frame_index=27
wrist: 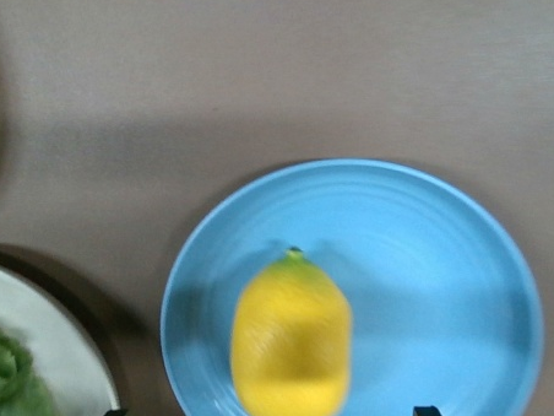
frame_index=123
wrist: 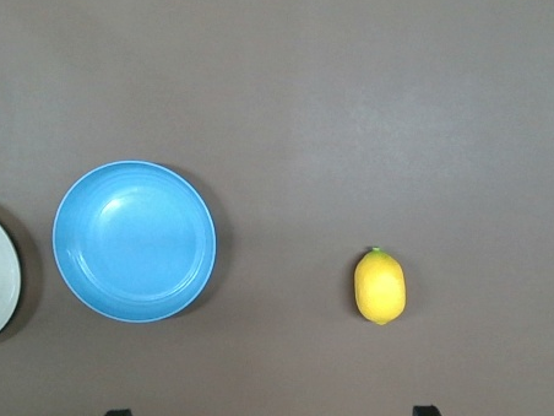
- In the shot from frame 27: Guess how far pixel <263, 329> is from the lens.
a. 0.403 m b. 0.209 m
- b.
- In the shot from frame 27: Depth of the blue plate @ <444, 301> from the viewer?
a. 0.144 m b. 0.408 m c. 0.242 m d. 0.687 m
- c.
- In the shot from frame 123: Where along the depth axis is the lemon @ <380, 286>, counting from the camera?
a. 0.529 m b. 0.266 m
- a.
